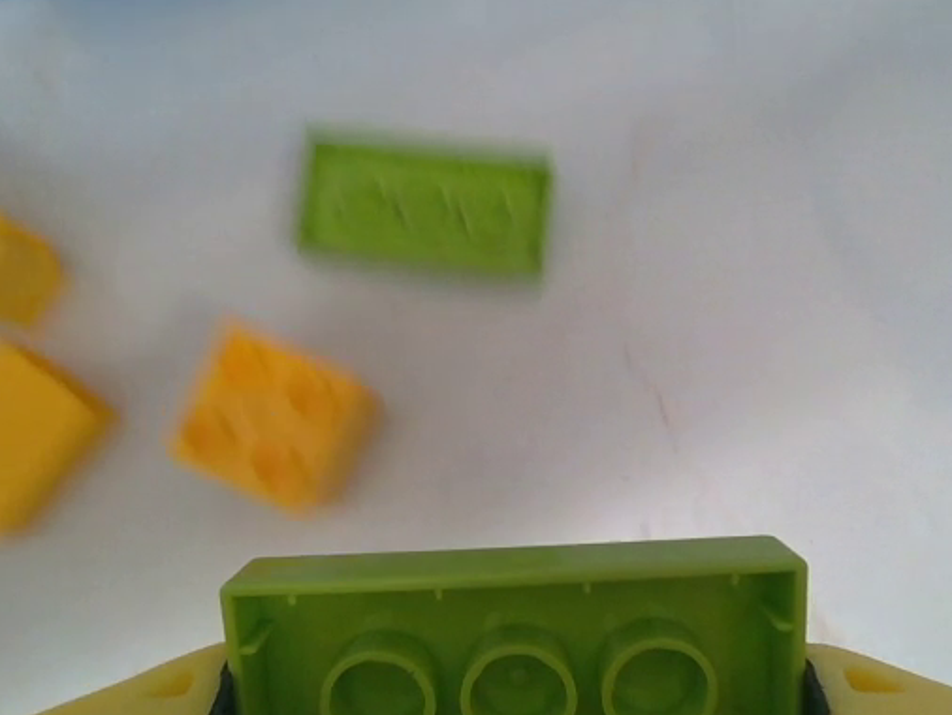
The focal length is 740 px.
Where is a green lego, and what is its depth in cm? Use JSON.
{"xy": [443, 209], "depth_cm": 19.3}
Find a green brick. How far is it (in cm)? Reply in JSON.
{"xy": [584, 687], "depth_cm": 8.5}
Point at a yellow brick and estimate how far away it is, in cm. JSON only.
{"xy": [15, 426], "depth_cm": 17.7}
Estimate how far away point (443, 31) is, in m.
0.208
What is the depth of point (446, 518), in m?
0.193
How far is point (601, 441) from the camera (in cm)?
19.7
